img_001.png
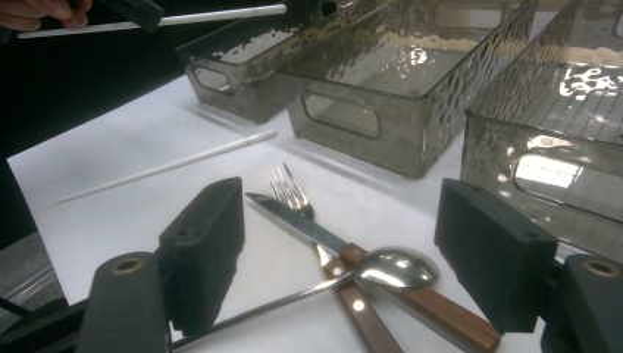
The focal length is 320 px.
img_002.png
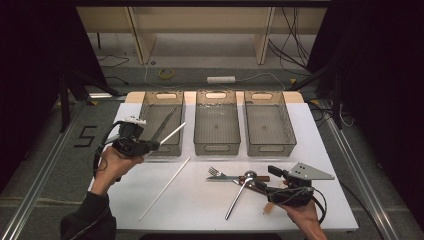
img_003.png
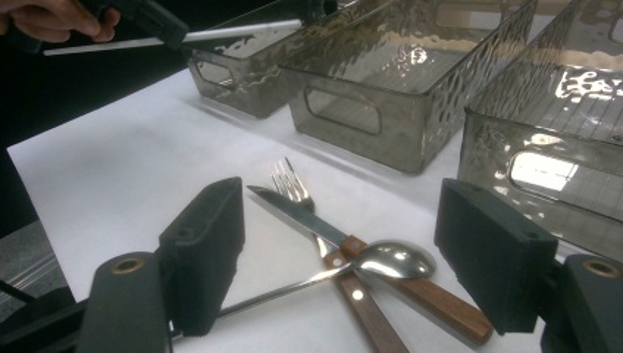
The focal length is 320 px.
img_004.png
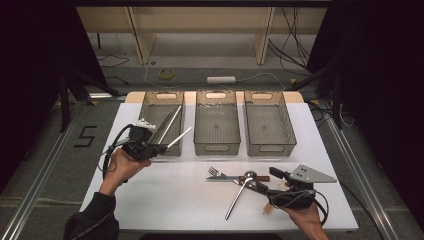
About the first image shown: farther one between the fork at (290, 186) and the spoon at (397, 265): The fork
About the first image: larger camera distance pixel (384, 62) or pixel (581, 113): Pixel (384, 62)
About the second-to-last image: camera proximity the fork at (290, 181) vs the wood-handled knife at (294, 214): The wood-handled knife
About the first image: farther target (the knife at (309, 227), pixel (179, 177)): Pixel (179, 177)
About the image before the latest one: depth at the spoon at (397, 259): 19.8 centimetres
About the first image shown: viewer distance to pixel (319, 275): 21.4 centimetres
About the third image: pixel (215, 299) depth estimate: 7.8 centimetres
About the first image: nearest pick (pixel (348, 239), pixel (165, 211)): Pixel (348, 239)
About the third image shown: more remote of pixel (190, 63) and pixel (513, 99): Pixel (190, 63)
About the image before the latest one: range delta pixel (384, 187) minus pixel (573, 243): 7.1 centimetres
